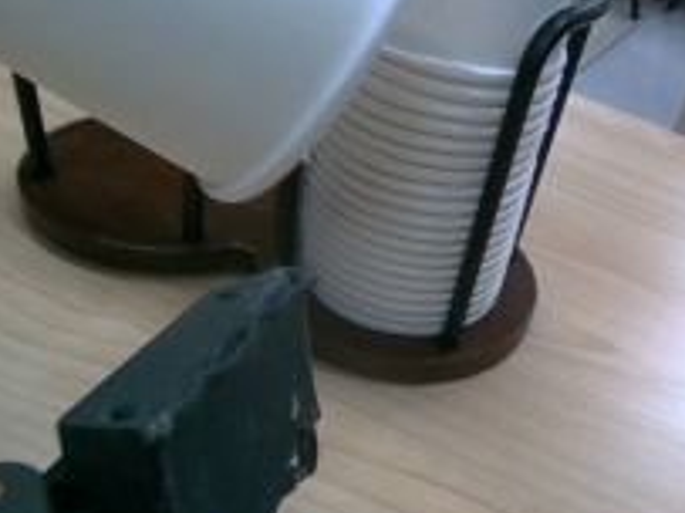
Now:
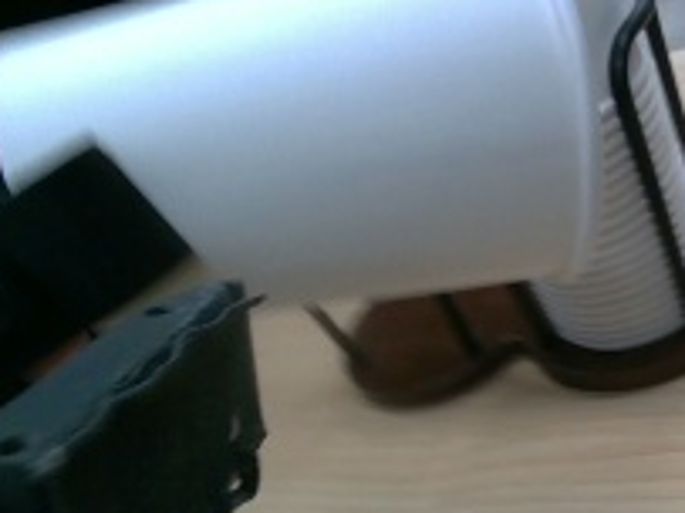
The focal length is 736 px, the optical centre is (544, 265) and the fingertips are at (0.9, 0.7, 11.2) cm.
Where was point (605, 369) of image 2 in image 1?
[331, 335]
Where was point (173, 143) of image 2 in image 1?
out of view
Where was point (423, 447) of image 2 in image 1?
[63, 307]
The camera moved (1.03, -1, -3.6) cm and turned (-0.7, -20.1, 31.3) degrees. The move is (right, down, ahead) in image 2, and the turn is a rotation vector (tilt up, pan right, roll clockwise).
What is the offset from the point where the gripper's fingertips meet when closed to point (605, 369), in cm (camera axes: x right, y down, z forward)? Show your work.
In image 1: (331, 335)
Lens distortion: small
Without the rotation = (331, 335) rotated by (0.7, 20.1, -31.3) degrees = (645, 354)
Shift in x = 645 - 605 = 40 px
Pixels from centre = 645 - 544 = 101 px
Depth = (focal length · move right - pixels from centre · move ahead) / shift = (736 · 1.03 - 101 · (-3.6)) / 40 = (758.08 - (-363.6)) / 40 = 1121.68 / 40 = 28.0 cm
Right of the camera = (x - centre x) · depth / focal length = (605 - 544) · 28.0 / 736 = 2.3 cm
Down from the camera = (y - centre y) · depth / focal length = (369 - 265) · 28.0 / 736 = 4.0 cm
From the fingertips = (right, down, depth) - fingertips = (2.3, 4.0, 28.0) - (0.9, 0.7, 11.2) = (1.4, 3.3, 16.8) cm
Between the fingers? no
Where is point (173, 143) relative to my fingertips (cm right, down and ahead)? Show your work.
In image 1: out of view, so can't triangulate
Depth ≈ 11.2 cm
Right of the camera = (x - centre x) · depth / focal length = (173 - 544) · 11.2 / 736 = -5.6 cm
Down from the camera = (y - centre y) · depth / focal length = (143 - 265) · 11.2 / 736 = -1.9 cm
From the fingertips = (right, down, depth) - fingertips = (-5.6, -1.9, 11.2) - (0.9, 0.7, 11.2) = (-6.5, -2.6, 0.0) cm
Between the fingers? no
